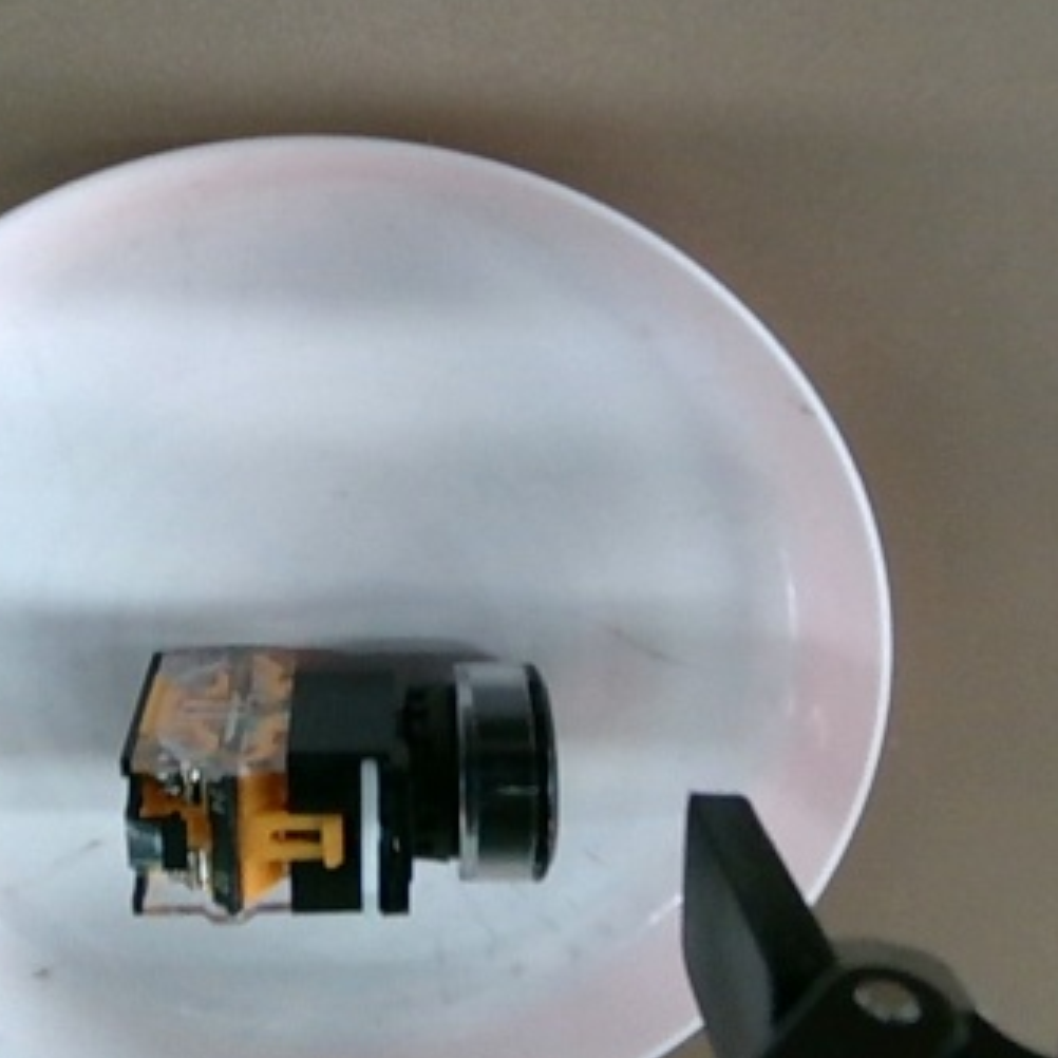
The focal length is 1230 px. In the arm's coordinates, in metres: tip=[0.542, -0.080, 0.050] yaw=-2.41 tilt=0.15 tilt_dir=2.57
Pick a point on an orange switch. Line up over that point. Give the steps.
Orange switch: pixel (334, 787)
Going straight down, the gripper lands at: (337, 725)
Offset right in the picture ~ -0.001 m
Offset up in the picture ~ -0.007 m
Picture right, in the arm's axes = (cos(yaw), sin(yaw)) = (cos(-2.41), sin(-2.41)) = (-0.744, -0.668)
Picture up, in the arm's axes = (-sin(yaw), cos(yaw)) = (0.668, -0.744)
Move = offset right * picture right + offset up * picture up = -0.001 * (-0.744, -0.668) + (-0.007) * (0.668, -0.744) = (-0.004, 0.006) m
Target = tip + move = (0.542, -0.080) + (-0.004, 0.006) = (0.538, -0.074) m
Length of the move = sqrt((-0.004)**2 + 0.006**2) = 0.007 m
Already lined up (within 0.02 m)? 0.007 < 0.02, so yes
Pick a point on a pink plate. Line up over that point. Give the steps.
Pink plate: pixel (315, 372)
Going straight down, the gripper lands at: (337, 725)
Offset right in the picture ~ -0.003 m
Offset up in the picture ~ 0.049 m
Picture right, in the arm's axes = (cos(yaw), sin(yaw)) = (cos(-2.41), sin(-2.41)) = (-0.744, -0.668)
Picture up, in the arm's axes = (-sin(yaw), cos(yaw)) = (0.668, -0.744)
Move = offset right * picture right + offset up * picture up = -0.003 * (-0.744, -0.668) + 0.049 * (0.668, -0.744) = (0.035, -0.034) m
Target = tip + move = (0.542, -0.080) + (0.035, -0.034) = (0.577, -0.114) m
Length of the move = sqrt(0.035**2 + (-0.034)**2) = 0.049 m
Already lined up (within 0.02 m)? 0.049 >= 0.02, so no
